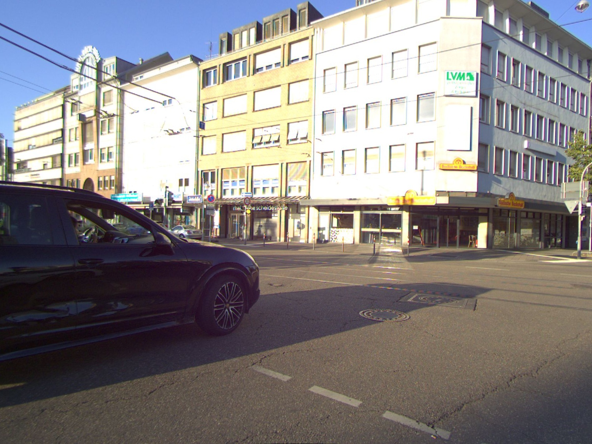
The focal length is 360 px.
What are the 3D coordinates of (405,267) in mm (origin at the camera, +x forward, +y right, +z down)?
(12165, 3686, 1473)

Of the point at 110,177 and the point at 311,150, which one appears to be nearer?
the point at 311,150

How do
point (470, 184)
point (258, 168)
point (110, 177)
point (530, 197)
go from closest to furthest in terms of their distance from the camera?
point (470, 184) < point (530, 197) < point (258, 168) < point (110, 177)

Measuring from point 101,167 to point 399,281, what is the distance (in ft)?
148

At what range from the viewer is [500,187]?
24.8m

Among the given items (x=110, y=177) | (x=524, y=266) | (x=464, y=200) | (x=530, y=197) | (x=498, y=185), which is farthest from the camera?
(x=110, y=177)

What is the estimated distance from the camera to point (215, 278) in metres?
4.77

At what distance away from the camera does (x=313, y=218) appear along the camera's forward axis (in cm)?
2812

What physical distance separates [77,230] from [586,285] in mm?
11581

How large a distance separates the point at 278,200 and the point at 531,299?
22.9m

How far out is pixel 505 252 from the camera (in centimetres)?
2097

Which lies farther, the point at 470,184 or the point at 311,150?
the point at 311,150

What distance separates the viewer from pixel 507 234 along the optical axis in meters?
25.8

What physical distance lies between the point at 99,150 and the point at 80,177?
206 inches

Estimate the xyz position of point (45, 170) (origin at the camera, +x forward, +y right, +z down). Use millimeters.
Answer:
(53678, -36577, -7236)

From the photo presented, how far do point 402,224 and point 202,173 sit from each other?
2051cm

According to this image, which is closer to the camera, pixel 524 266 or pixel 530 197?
pixel 524 266

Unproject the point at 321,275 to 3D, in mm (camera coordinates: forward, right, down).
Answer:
(9740, 690, 1370)

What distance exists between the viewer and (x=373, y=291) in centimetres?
766

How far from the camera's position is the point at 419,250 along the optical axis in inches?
817

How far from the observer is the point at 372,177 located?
1003 inches

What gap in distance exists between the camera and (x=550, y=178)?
28591mm

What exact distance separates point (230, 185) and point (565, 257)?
2551 cm
